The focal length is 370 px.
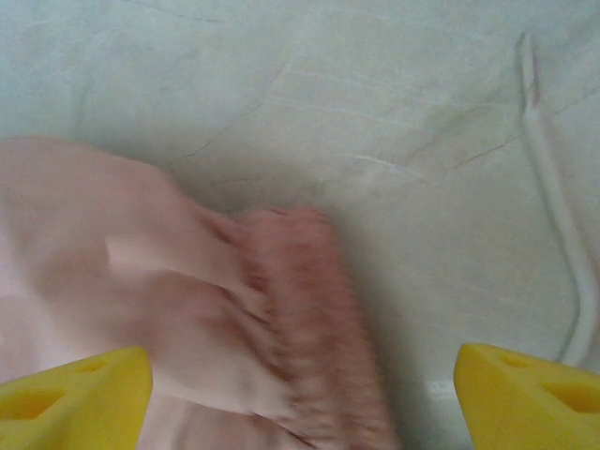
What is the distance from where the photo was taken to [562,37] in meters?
0.100

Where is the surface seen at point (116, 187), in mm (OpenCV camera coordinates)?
(-61, -13, 125)

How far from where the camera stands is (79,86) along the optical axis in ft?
0.582

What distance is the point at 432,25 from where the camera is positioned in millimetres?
111

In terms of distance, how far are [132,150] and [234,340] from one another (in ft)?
0.351

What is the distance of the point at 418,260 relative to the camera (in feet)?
0.425

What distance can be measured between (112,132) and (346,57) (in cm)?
11.8

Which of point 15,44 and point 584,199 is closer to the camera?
point 584,199

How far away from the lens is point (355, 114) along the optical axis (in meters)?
0.127

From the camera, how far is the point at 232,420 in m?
0.124

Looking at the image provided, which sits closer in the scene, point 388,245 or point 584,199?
point 584,199

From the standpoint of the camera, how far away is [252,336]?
122 millimetres

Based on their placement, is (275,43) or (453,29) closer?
(453,29)

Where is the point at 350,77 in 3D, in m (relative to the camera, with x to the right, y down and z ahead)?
(0.019, -0.051, 0.125)

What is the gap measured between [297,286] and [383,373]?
54 millimetres

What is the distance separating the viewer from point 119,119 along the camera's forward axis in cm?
17.2

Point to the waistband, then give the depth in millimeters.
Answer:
[300,281], 129 millimeters

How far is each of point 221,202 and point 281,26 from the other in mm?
72
